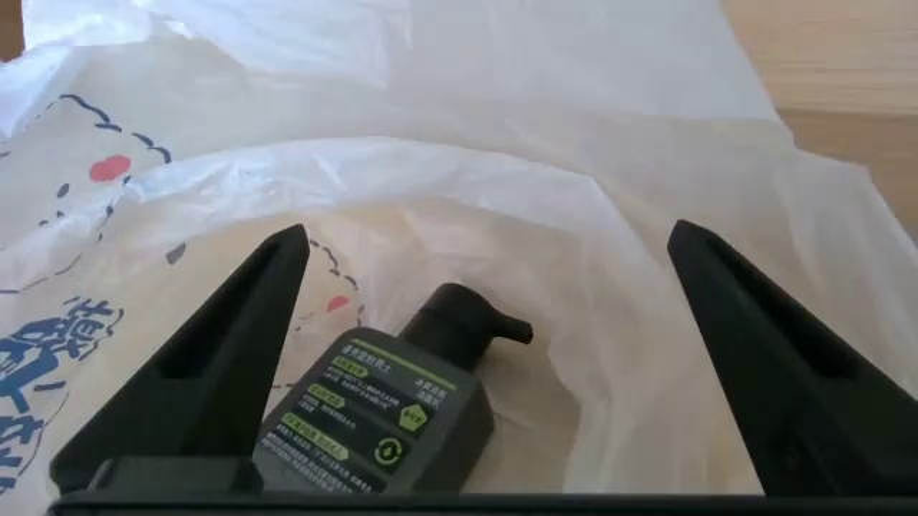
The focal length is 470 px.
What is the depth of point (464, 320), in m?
0.186
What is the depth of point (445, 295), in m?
0.194
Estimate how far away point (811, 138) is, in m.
0.269
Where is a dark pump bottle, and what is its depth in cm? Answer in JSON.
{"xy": [377, 427], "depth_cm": 15.4}
